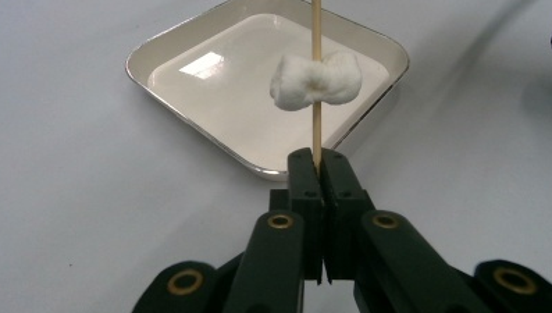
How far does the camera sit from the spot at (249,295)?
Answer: 50 mm
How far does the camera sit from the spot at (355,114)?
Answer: 195 mm
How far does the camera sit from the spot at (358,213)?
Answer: 75 mm
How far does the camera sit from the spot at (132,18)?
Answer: 259 mm
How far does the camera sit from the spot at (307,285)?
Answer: 133 mm
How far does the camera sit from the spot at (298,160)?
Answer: 97 mm
